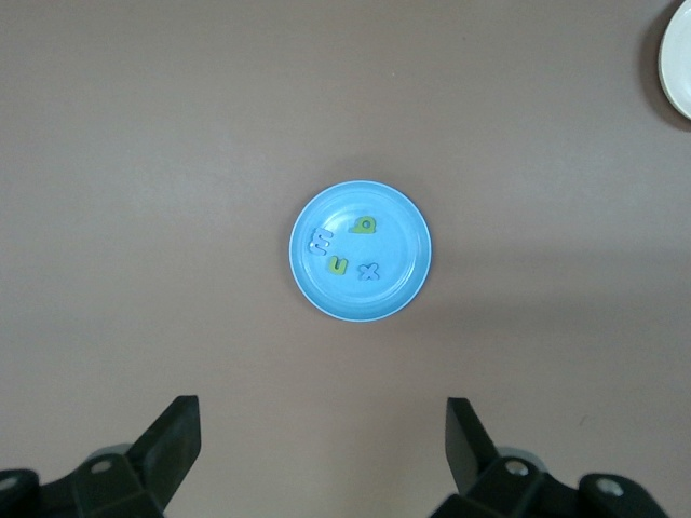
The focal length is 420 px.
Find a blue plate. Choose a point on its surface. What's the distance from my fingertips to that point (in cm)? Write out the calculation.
Where the fingertips would meet: pixel (322, 421), depth: about 16.4 cm
Blue plate: pixel (361, 243), depth: about 60.7 cm
Ahead = object depth - fingertip depth = 60.7 - 16.4 = 44.3 cm
Right of the fingertips: about 2.8 cm
Down from the fingertips: about -9.2 cm
Straight-line distance = sqrt(ahead^2 + right^2 + down^2) = sqrt(44.3^2 + 2.8^2 + (-9.2)^2) = 45.3 cm
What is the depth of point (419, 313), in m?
0.63
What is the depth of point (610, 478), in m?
0.10
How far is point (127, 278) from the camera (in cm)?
61.2
